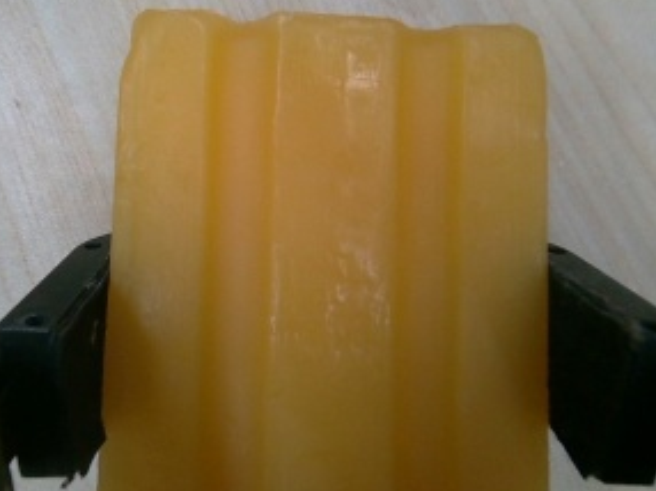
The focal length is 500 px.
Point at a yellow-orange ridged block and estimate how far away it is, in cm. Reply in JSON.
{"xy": [324, 372], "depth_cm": 6.6}
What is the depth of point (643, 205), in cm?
11.5
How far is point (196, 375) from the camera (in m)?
0.07
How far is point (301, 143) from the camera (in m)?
0.07
